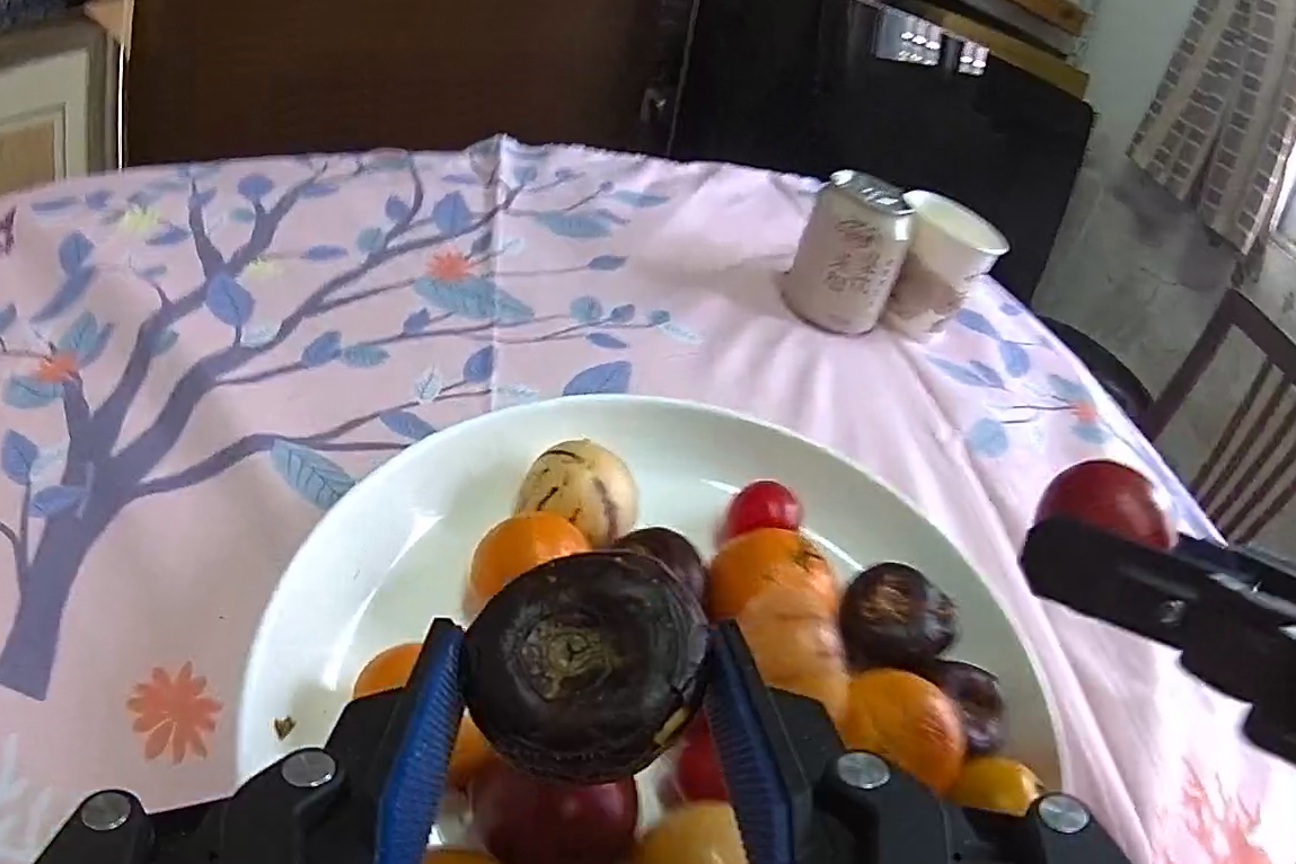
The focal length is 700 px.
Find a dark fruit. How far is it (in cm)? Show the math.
Pixel: (582, 663)
Opposite edges: (464, 667), (702, 667)
Size in the image = 702 − 464 = 238 px
Actual size ≈ 3.8 cm
Distance from the camera = focal length × actual size / size in the image = 700 × 3.8 / 238 = 11.2 cm
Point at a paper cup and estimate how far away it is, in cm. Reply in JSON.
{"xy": [959, 246], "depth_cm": 36.7}
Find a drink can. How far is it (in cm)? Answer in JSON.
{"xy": [858, 231], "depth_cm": 36.5}
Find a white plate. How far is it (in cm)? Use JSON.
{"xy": [381, 562], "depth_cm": 21.0}
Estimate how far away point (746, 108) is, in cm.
98.5
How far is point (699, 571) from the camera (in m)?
0.214
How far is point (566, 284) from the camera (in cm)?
38.8
